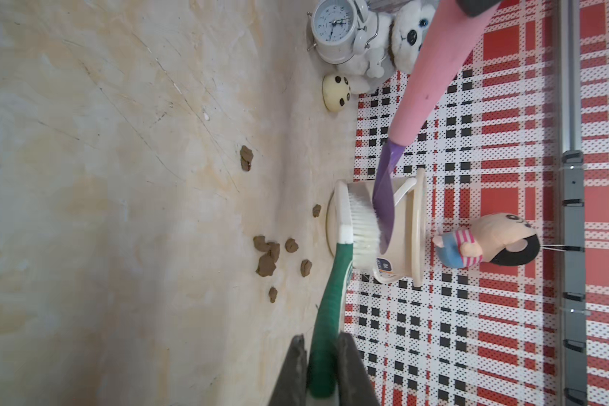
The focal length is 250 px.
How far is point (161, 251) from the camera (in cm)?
21.0
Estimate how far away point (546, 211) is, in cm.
51.5
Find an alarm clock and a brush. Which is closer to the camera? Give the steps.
Alarm clock: pixel (340, 17), depth ~ 38.9 cm
Brush: pixel (357, 225), depth ~ 16.2 cm
Compare the depths: 16.2 < 38.9
Closer to the camera: brush
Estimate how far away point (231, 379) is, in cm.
28.5
